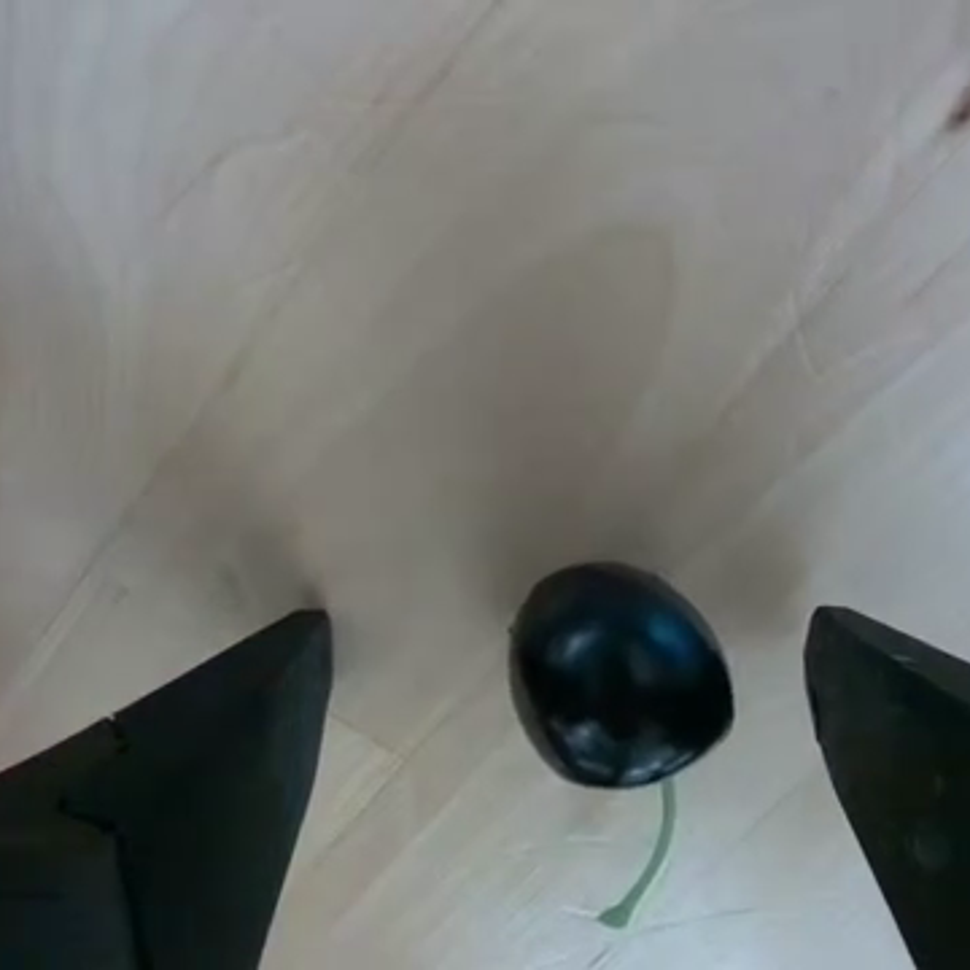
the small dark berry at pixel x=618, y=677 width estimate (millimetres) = 24
